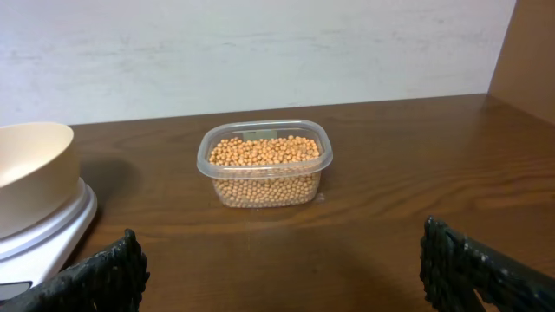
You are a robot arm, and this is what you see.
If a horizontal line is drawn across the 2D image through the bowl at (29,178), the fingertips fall below it.
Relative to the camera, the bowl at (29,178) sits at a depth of 25.6cm.
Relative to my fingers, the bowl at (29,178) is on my left.
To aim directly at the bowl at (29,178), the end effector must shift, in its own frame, down.
